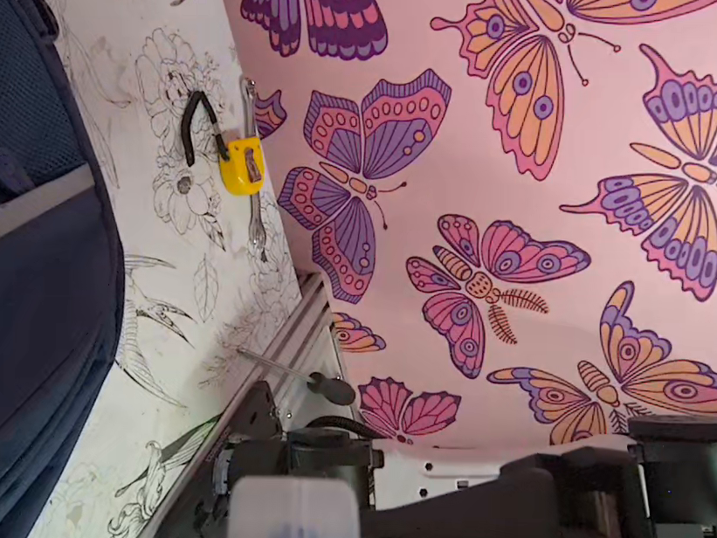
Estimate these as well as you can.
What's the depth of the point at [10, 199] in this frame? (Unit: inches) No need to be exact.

9 inches

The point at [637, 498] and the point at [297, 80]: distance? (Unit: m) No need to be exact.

0.60 meters

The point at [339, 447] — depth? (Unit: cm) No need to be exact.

47 centimeters

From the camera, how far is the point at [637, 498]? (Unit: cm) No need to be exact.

18 centimeters

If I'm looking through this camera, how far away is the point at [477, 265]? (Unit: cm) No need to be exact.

73 centimeters

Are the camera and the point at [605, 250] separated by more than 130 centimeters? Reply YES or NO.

NO

